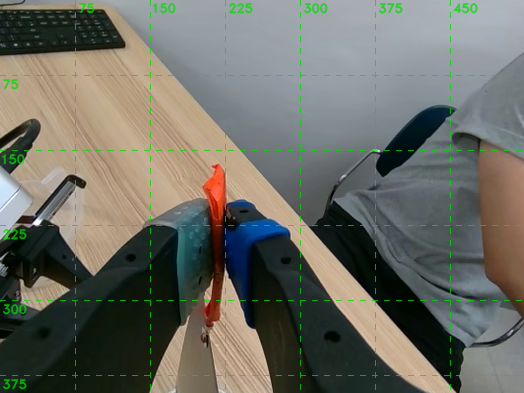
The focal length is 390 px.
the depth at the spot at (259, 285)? 9.6cm
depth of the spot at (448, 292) 73.9cm
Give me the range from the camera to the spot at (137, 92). 68.0cm
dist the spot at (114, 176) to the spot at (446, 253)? 60.0cm
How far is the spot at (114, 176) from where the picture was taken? 54.6cm
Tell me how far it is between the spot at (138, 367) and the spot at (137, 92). 66.3cm
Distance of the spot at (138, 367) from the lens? 8.6cm
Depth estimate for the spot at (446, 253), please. 72.3cm
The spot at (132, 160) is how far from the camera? 57.6cm
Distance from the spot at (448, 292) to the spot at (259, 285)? 75.5cm
